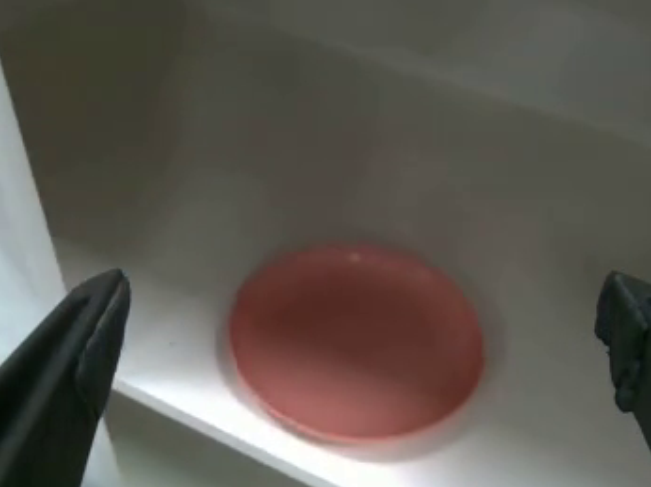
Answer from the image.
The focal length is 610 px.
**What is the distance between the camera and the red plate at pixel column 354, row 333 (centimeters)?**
37.1 cm

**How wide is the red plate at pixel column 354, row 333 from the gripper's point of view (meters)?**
0.150 m

